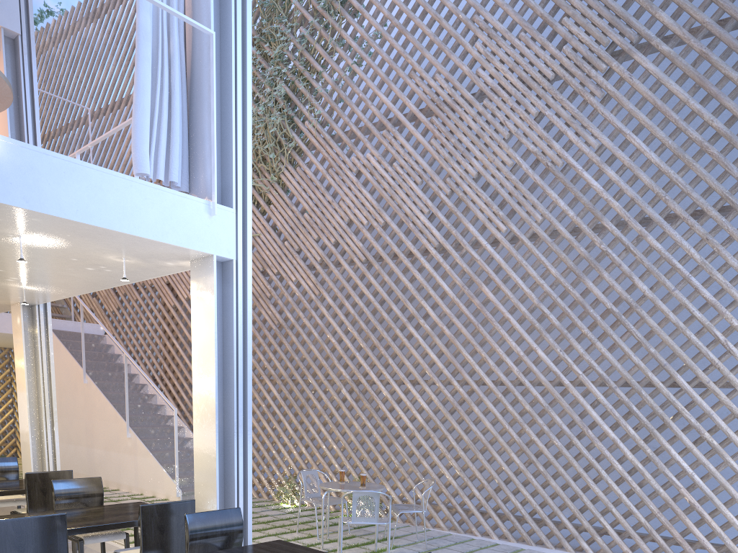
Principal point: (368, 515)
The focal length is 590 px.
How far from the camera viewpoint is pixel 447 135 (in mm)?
3337

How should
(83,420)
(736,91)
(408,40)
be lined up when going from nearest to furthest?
(736,91) → (408,40) → (83,420)

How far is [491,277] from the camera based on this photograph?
3.30 metres

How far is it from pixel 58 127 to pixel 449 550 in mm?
5741

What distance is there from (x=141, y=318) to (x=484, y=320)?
11.0 ft

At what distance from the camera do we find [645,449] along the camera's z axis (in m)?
2.95

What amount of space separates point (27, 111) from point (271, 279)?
167 centimetres

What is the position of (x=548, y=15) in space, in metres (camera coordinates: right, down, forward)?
(0.89, -2.49, 2.96)

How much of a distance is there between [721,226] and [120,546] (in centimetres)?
319

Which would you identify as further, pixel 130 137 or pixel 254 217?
pixel 130 137

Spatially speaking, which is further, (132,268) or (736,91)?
(736,91)

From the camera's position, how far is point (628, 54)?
9.14 feet

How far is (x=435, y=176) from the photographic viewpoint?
341 centimetres

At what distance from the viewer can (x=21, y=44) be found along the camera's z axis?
10.1ft

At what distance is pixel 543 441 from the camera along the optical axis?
14.7 ft

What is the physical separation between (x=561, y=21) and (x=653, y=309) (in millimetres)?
1537

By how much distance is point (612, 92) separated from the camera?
9.28ft

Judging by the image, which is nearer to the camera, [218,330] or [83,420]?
[218,330]

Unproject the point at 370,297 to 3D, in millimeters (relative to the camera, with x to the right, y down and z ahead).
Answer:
(11, -1388, 3776)

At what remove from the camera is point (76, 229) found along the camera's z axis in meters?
1.77

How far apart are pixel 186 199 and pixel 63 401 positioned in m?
3.75

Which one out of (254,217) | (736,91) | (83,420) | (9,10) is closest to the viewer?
(736,91)

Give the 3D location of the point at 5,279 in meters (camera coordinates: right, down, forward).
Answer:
(-1.59, -1.03, 2.60)
